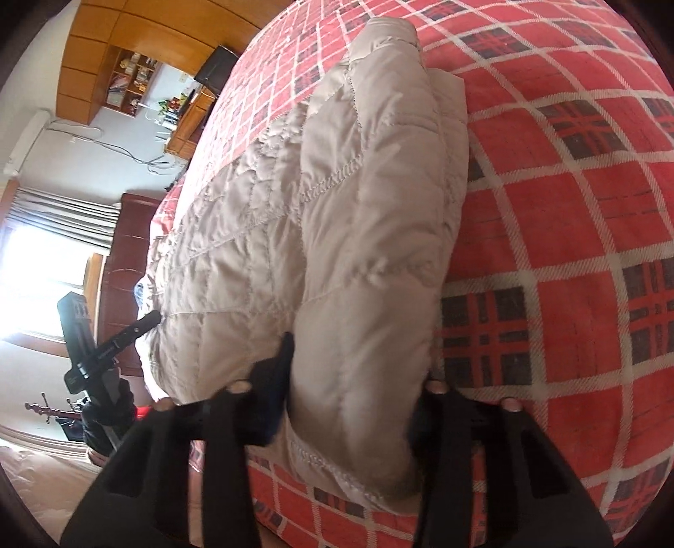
By my estimate, the spot at pixel (220, 128) is 46.4 cm from the camera.
By my estimate, the spot at pixel (246, 189) is 20.2 cm from the camera.
By my estimate, the spot at pixel (399, 299) is 8.2 cm from the camera.
By my estimate, the spot at pixel (289, 350) is 10.6 cm from the camera.
By my estimate, the spot at pixel (402, 269) is 8.5 cm from the camera.
By my estimate, the spot at pixel (237, 98) is 46.8 cm from the camera.
As the crow flies, the spot at pixel (220, 128) to the spot at pixel (289, 350) is 55.8 cm.
